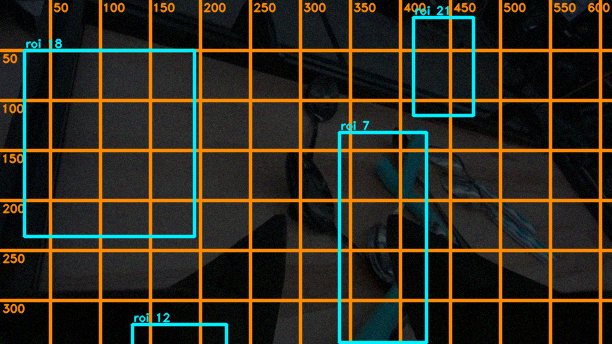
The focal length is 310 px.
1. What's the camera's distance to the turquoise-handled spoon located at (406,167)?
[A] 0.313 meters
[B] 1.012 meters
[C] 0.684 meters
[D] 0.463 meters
[A]
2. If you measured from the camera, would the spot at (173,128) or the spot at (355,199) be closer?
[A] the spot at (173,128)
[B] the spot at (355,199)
[A]
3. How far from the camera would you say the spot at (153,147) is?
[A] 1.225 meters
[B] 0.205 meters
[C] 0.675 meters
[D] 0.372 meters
[B]
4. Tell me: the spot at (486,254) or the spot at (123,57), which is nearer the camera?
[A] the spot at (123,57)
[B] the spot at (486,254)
[A]
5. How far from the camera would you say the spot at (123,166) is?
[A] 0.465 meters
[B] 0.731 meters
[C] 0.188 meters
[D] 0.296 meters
[C]
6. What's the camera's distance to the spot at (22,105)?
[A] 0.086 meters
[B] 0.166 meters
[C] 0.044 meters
[B]
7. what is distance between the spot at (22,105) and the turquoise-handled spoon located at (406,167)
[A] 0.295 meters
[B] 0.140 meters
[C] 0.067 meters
[A]
